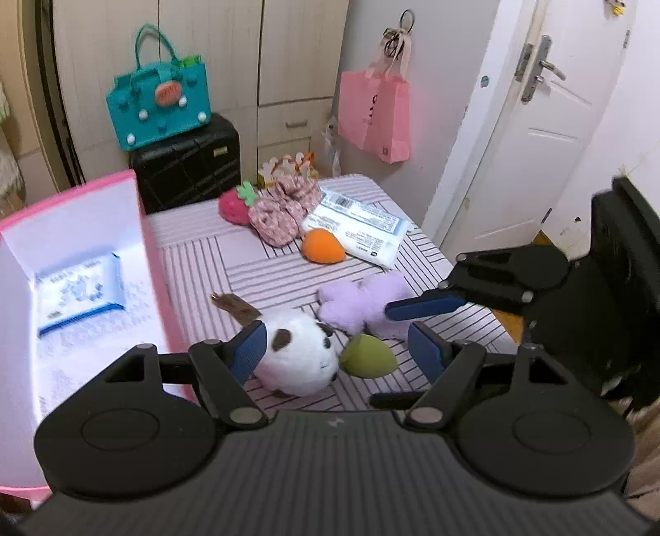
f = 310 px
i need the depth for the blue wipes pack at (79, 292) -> 26.3cm
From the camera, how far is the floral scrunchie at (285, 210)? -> 38.8cm
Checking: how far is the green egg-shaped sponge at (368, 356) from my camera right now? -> 27.0cm
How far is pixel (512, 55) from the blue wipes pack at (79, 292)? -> 101.6cm
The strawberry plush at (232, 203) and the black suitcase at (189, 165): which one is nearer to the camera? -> The strawberry plush
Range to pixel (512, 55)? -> 59.3cm
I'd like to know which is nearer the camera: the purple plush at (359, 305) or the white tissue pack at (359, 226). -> The purple plush
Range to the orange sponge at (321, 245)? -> 36.0cm
